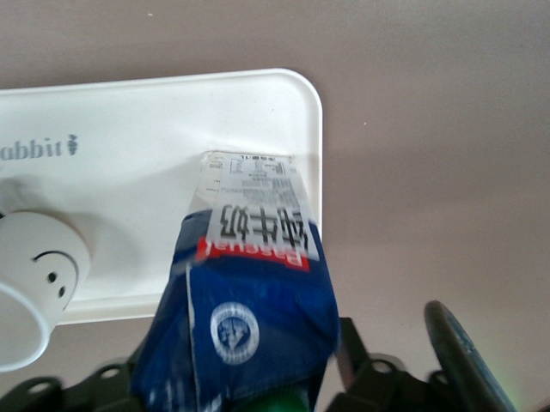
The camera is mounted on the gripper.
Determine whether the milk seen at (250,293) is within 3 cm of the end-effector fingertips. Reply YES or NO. NO
